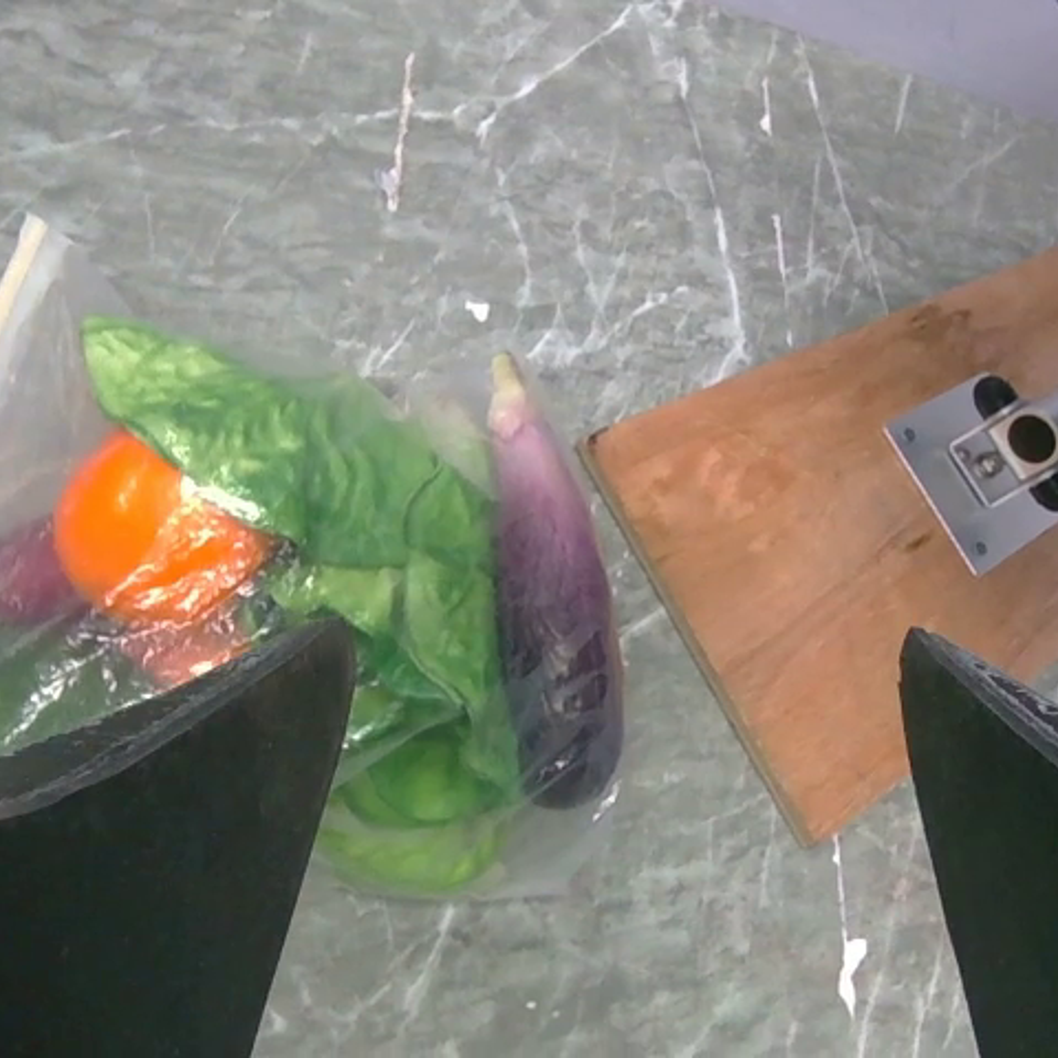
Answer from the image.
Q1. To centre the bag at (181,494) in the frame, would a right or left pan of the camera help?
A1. Left.

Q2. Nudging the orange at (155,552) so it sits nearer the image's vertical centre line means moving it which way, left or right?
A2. Right.

